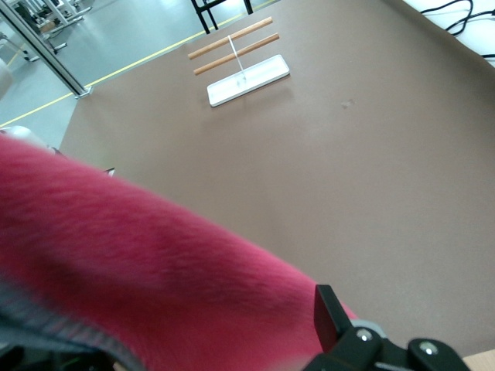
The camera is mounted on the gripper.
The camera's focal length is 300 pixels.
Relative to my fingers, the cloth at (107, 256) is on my left.
